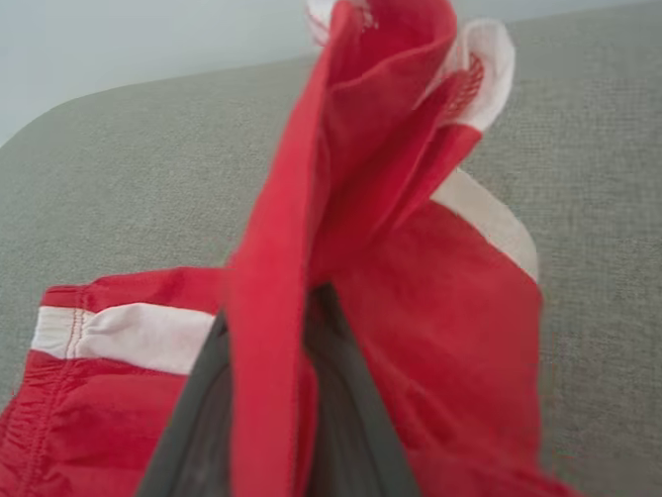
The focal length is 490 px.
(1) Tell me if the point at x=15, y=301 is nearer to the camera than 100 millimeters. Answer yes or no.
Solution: no
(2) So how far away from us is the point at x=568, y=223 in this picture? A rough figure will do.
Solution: approximately 176 millimeters
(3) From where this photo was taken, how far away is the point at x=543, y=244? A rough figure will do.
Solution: approximately 174 millimeters
